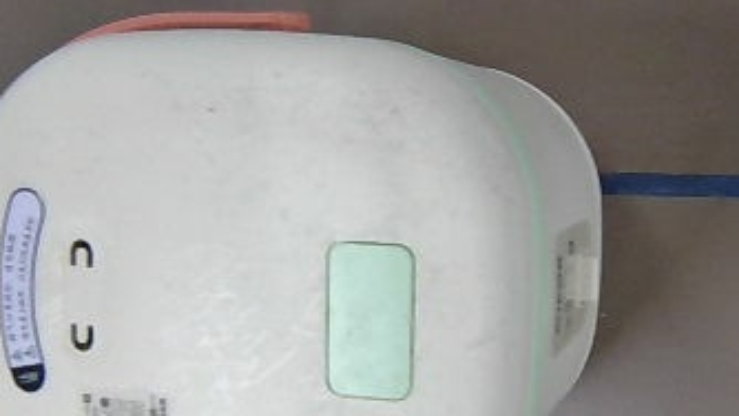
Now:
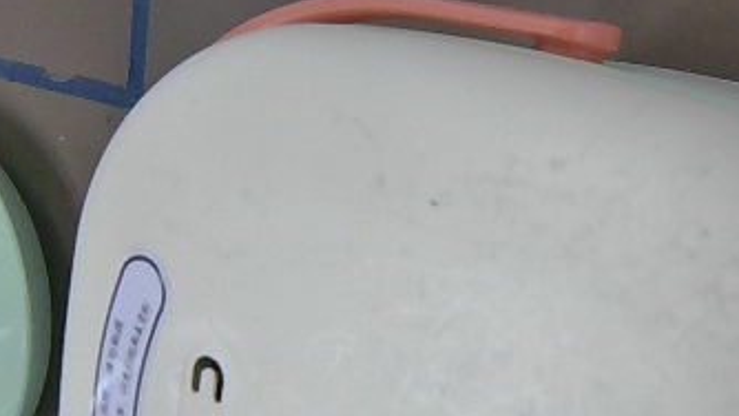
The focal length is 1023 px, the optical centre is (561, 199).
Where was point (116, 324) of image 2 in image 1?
[9, 237]
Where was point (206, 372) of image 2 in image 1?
[79, 251]
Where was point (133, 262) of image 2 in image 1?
[17, 193]
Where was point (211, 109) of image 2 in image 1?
[59, 88]
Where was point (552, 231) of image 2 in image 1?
[281, 110]
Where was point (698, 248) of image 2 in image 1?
[359, 102]
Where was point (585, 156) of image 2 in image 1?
[293, 68]
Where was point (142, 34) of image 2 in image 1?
out of view
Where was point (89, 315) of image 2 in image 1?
out of view
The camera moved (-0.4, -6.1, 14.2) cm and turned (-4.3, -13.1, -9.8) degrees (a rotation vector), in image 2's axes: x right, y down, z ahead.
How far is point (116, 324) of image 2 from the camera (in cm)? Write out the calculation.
In image 1: (9, 237)
Lens distortion: small
With the camera's turn undone = (9, 237) rotated by (4.3, 13.1, 9.8) degrees = (288, 93)
Disparity in y = 93 - 324 = -231 px
Pixels from centre = 93 - 199 = -106 px
Depth = (focal length * move down - pixels from centre * move ahead) / disparity = (1023 * (-6.1) - (-106) * 14.2) / (-231) = (-6240.3 - (-1505.2)) / (-231) = -4735.1 / (-231) = 20.5 cm
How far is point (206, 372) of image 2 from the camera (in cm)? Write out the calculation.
In image 1: (79, 251)
Lens distortion: small
With the camera's turn undone = (79, 251) rotated by (4.3, 13.1, 9.8) degrees = (344, 116)
Disparity in y = 116 - 372 = -256 px
Pixels from centre = 116 - 199 = -83 px
Depth = (focal length * move down - pixels from centre * move ahead) / disparity = (1023 * (-6.1) - (-83) * 14.2) / (-256) = (-6240.3 - (-1178.6)) / (-256) = -5061.7 / (-256) = 19.8 cm
